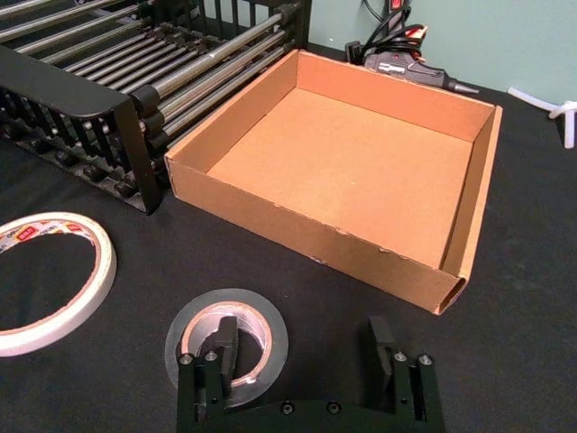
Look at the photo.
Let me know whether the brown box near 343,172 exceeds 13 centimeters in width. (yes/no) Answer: Yes.
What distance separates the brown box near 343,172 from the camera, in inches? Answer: Maybe 11.5 inches.
